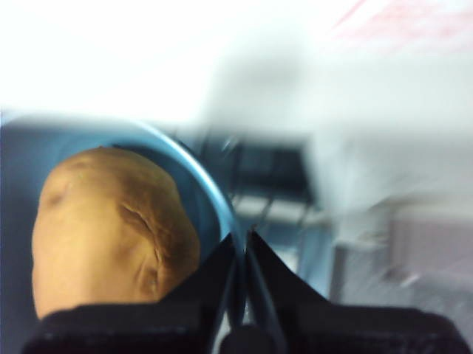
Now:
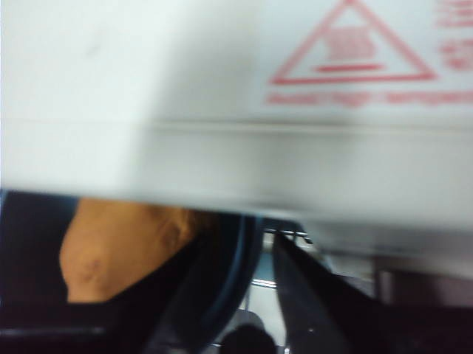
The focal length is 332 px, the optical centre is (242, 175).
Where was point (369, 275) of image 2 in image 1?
[385, 238]
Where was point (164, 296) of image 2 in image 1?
on the gripper
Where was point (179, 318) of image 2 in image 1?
on the gripper
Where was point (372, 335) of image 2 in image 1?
on the gripper
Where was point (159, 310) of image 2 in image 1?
on the gripper
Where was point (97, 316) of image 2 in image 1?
on the gripper
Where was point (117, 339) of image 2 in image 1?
on the gripper
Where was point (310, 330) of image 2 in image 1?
on the gripper
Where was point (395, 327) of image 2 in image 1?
on the gripper
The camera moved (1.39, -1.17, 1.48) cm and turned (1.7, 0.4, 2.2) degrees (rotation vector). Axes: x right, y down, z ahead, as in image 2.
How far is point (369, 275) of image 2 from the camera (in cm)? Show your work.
In image 1: (385, 238)
Lens distortion: small
With the camera's turn undone = (385, 238) rotated by (-1.7, -0.4, -2.2) degrees = (386, 243)
Shift in y = 243 - 275 = -32 px
Pixels from centre = 243 - 175 = 68 px
Depth = (focal length * move down - pixels from centre * move ahead) / shift = (332 * (-1.17) - 68 * 1.48) / (-32) = (-388.44 - 100.64) / (-32) = -489.08 / (-32) = 15.3 cm
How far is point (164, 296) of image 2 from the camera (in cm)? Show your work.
In image 1: it moves with the camera, so can't triangulate
Estimated depth: about 8.4 cm
